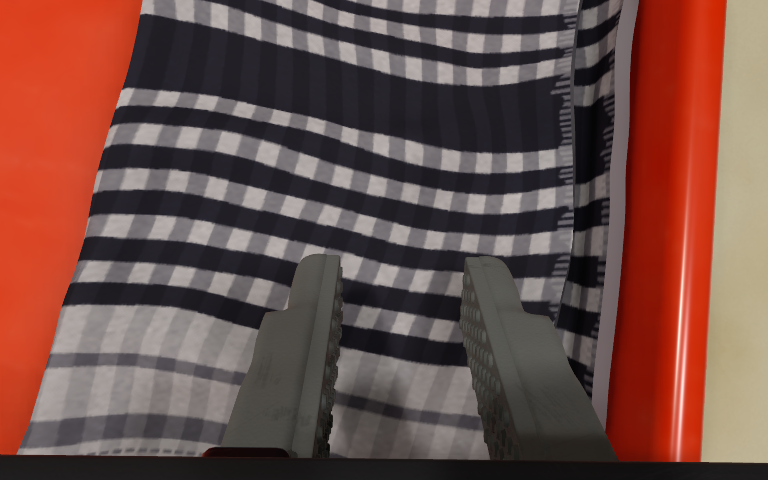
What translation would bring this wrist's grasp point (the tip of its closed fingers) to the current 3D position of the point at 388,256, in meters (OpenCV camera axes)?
(-0.003, -0.008, 0.032)

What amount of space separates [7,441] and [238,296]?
0.083 meters

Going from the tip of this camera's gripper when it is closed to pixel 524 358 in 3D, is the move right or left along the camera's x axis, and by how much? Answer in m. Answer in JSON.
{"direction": "right", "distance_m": 0.021}

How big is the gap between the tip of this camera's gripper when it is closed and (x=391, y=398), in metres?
0.042

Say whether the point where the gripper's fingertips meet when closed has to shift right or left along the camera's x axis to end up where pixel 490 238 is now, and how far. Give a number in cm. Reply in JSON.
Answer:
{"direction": "right", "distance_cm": 2.9}

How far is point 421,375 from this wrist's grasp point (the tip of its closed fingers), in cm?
3.8

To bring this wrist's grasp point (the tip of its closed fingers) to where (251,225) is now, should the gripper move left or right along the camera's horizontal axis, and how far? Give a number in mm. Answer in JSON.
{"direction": "left", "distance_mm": 46}

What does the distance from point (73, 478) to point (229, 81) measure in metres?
0.156

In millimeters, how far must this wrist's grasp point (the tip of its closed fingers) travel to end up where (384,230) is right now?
38

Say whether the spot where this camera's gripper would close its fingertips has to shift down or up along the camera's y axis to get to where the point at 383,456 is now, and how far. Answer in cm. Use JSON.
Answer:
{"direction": "down", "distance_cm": 5.0}

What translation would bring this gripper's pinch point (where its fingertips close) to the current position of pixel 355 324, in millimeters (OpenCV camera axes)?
(-13, 13, 30)

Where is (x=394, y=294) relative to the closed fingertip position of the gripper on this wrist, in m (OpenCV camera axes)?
(-0.001, 0.004, 0.031)

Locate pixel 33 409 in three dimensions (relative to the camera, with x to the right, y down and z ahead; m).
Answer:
(-0.101, 0.049, 0.183)

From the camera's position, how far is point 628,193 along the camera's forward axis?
0.182 metres

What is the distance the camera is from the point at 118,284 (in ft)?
0.623

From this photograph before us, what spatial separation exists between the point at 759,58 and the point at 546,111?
8.4 cm

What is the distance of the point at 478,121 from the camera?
203mm

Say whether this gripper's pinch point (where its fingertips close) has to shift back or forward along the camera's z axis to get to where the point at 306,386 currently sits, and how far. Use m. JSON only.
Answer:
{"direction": "back", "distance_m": 0.054}

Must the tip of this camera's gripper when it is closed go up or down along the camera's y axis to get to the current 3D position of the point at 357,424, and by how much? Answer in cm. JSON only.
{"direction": "down", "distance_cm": 4.1}

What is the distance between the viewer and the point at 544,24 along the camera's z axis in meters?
0.209
